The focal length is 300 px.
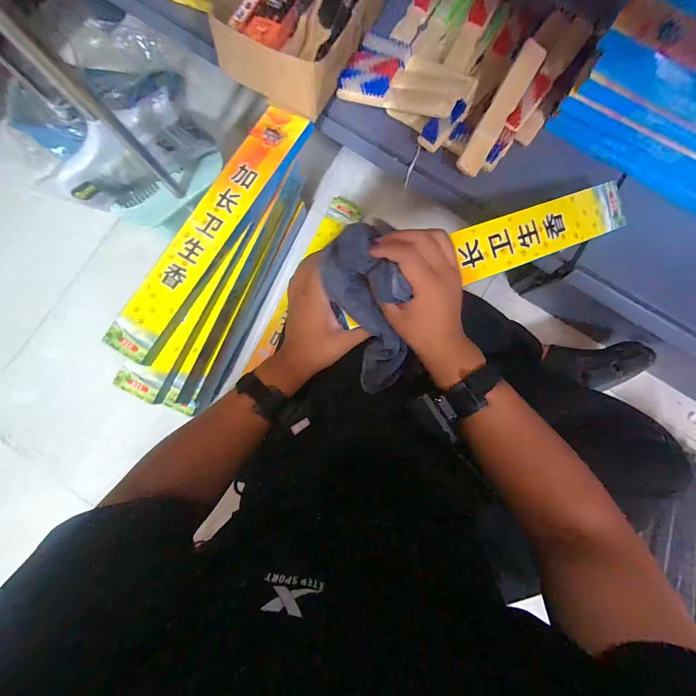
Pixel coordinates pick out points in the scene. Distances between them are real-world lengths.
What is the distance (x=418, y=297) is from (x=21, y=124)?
2.880 feet

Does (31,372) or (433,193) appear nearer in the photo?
(433,193)

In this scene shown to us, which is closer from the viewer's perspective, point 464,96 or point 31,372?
point 464,96

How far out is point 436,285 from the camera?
312 millimetres

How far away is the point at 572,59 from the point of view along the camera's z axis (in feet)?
1.648

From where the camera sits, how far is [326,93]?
0.493 m

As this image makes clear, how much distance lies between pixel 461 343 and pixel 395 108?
441 mm

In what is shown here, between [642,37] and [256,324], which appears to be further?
[256,324]

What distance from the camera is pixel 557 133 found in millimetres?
512

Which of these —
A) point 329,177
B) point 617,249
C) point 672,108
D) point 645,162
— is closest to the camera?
point 672,108

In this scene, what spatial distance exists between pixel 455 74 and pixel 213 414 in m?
0.652

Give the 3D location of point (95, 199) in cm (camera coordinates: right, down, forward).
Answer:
(-47.6, -28.1, 57.3)

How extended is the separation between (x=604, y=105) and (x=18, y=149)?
4.182 feet

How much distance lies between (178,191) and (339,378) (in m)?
0.506

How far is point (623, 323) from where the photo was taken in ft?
1.969

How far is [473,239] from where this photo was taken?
0.426m

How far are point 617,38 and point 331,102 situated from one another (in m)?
0.405

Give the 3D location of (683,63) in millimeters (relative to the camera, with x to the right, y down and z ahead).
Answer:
(451, -382, 408)

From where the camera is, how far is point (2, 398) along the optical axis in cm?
74.9

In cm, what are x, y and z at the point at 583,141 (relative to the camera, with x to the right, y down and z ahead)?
(39.5, -34.7, 51.1)

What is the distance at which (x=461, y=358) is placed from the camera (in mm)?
338

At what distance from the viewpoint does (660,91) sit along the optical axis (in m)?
0.426

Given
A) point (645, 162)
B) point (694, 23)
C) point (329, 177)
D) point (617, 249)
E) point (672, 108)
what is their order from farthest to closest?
1. point (617, 249)
2. point (329, 177)
3. point (645, 162)
4. point (672, 108)
5. point (694, 23)
